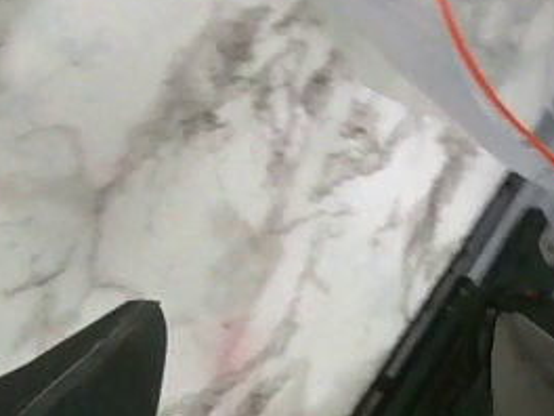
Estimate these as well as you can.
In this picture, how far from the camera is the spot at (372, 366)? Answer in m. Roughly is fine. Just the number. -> 0.48
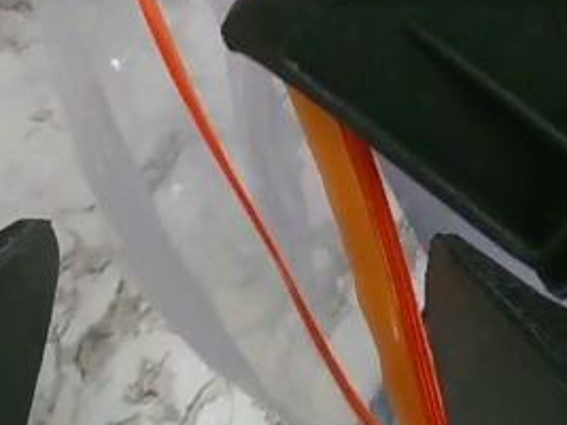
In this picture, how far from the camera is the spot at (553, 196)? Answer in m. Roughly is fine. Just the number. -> 0.17
